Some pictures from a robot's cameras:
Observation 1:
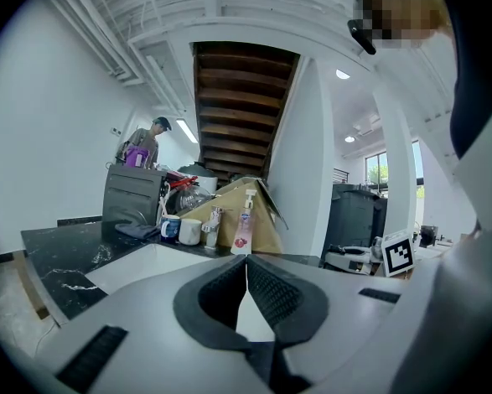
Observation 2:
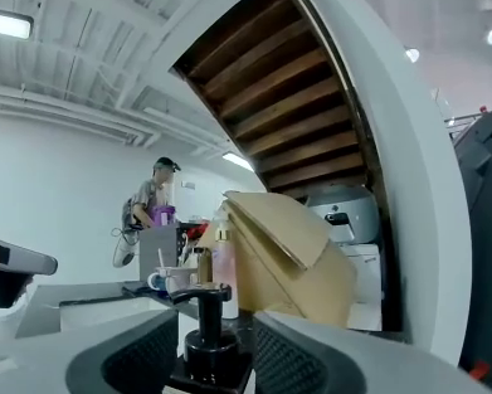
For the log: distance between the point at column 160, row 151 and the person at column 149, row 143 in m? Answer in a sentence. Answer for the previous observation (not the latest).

The distance from the point at column 160, row 151 to the person at column 149, row 143 is 1.68 m.

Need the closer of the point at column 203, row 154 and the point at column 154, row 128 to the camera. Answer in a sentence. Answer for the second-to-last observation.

Checking the point at column 203, row 154 against the point at column 154, row 128, the one with less depth is the point at column 154, row 128.

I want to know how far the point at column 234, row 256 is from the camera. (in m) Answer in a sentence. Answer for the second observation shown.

Along the camera's viewing axis, the point at column 234, row 256 is 0.44 m out.

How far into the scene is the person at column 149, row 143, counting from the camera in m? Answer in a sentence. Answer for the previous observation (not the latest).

From where the picture was taken, the person at column 149, row 143 is about 1.23 m away.

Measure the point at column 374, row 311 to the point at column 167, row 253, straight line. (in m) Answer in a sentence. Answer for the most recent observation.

Taking depth into account, the point at column 374, row 311 and the point at column 167, row 253 are 1.00 m apart.

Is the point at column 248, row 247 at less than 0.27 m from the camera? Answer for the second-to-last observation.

no

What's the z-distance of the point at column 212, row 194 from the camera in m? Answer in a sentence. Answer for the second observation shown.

The point at column 212, row 194 is at a depth of 3.42 m.

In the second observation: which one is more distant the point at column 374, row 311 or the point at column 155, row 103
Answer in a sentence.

Looking at the point at column 374, row 311 and the point at column 155, row 103, the one further back is the point at column 155, row 103.

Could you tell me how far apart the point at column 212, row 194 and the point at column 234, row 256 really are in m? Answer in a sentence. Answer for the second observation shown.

The distance of the point at column 212, row 194 from the point at column 234, row 256 is about 3.04 m.

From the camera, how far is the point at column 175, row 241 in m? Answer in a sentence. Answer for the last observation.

The point at column 175, row 241 lies at roughly 0.89 m from the camera.

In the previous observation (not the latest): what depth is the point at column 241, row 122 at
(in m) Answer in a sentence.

From where the picture was taken, the point at column 241, row 122 is about 1.74 m away.

